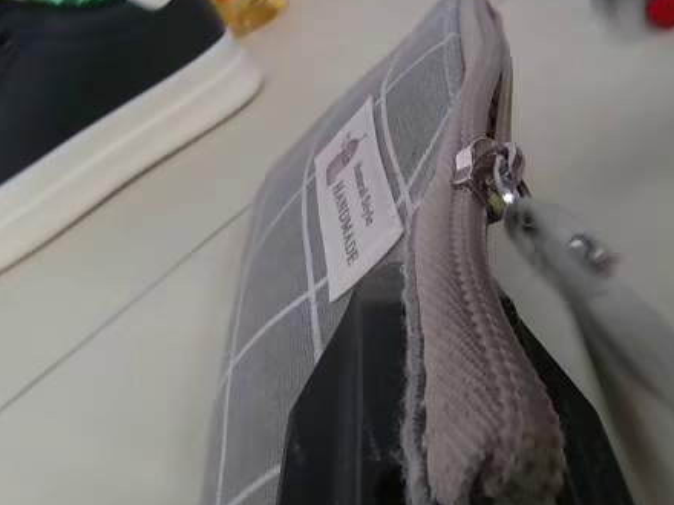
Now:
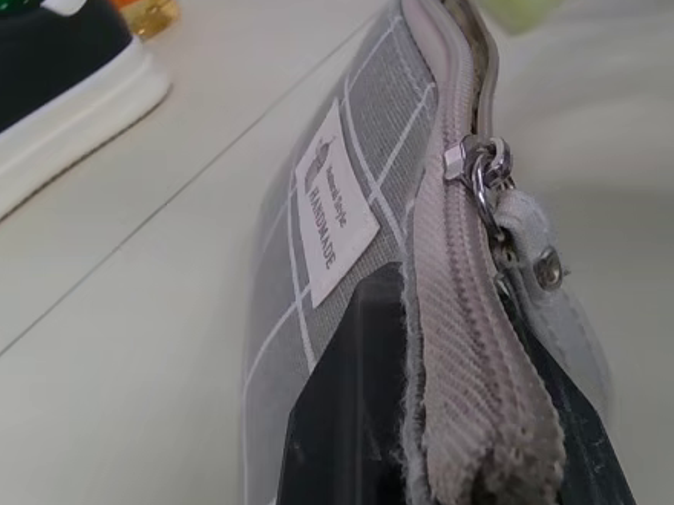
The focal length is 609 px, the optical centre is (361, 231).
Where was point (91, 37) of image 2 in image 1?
[180, 31]
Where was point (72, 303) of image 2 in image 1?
[118, 328]
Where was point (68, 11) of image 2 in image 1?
[155, 5]
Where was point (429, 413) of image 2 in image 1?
on the gripper
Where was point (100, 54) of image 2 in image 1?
[188, 49]
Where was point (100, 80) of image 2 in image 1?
[186, 76]
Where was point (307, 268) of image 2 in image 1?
moved
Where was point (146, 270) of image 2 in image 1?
[197, 298]
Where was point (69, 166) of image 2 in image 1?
[151, 166]
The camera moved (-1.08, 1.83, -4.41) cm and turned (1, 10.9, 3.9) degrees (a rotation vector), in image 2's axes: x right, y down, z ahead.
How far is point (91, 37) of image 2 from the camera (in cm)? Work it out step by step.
In image 1: (180, 31)
Lens distortion: small
Corrected for the turn = (180, 31) rotated by (-1, -10.9, -3.9) degrees = (32, 45)
Shift in x = 32 - 91 = -59 px
Pixels from centre = 32 - 361 = -329 px
Depth = (focal length · move right - pixels from centre · move ahead) / shift = (609 · (-1.08) - (-329) · (-4.41)) / (-59) = (-657.72 - 1450.89) / (-59) = -2108.61 / (-59) = 35.7 cm
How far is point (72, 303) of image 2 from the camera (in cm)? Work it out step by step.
In image 1: (118, 328)
Lens distortion: small
Corrected for the turn = (118, 328) rotated by (-1, -10.9, -3.9) degrees = (-22, 372)
Shift in x = -22 - 72 = -94 px
Pixels from centre = -22 - 361 = -383 px
Depth = (focal length · move right - pixels from centre · move ahead) / shift = (609 · (-1.08) - (-383) · (-4.41)) / (-94) = (-657.72 - 1689.03) / (-94) = -2346.75 / (-94) = 25.0 cm
